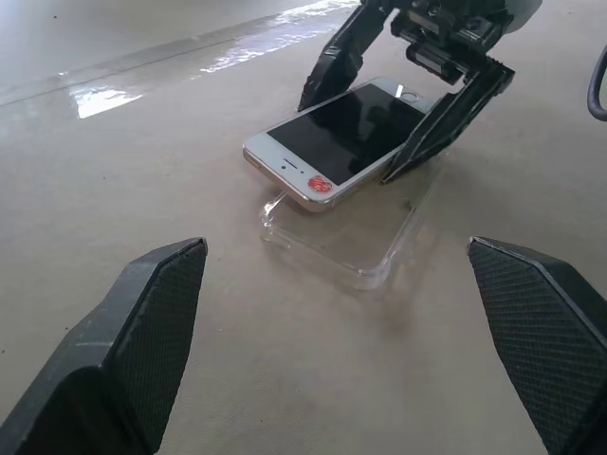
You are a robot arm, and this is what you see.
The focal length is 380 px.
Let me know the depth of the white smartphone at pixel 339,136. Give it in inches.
Close to 7.5in.
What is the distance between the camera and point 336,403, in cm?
Close to 11.6cm.
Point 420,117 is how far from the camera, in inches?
Depth: 8.2in.
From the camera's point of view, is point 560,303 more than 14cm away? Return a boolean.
False
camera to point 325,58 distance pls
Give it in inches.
It's roughly 8.2in from the lens.
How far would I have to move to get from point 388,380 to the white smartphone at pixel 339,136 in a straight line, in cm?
It comes to 11.9cm.
